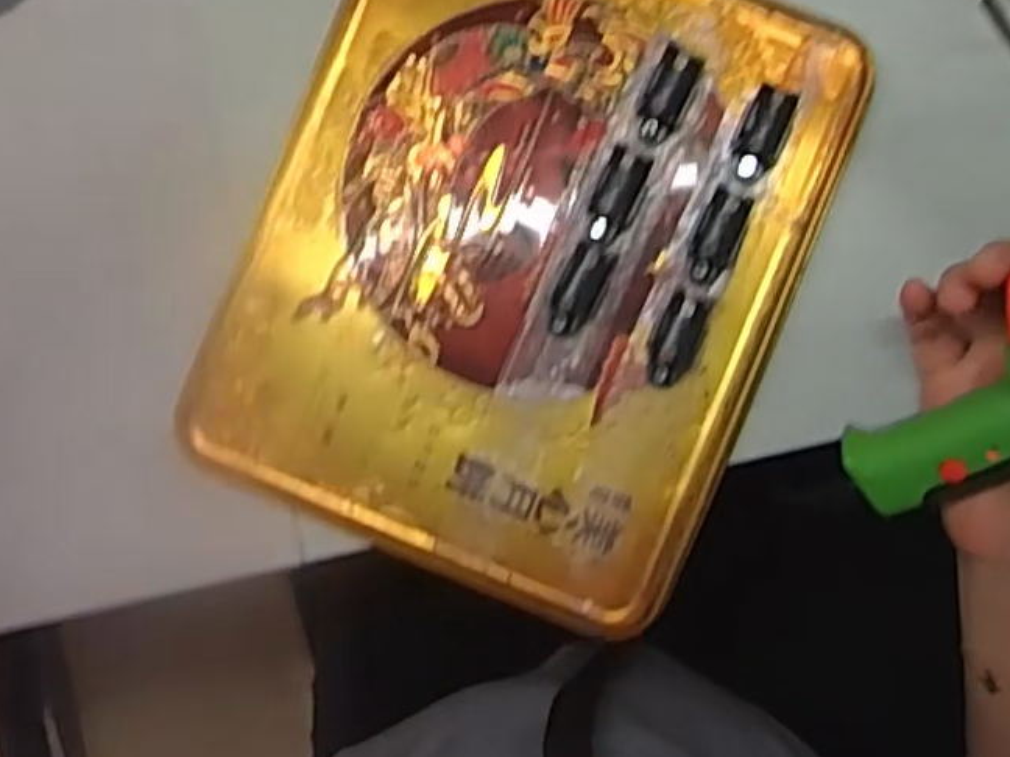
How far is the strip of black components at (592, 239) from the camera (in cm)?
34.9
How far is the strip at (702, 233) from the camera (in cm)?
34.7
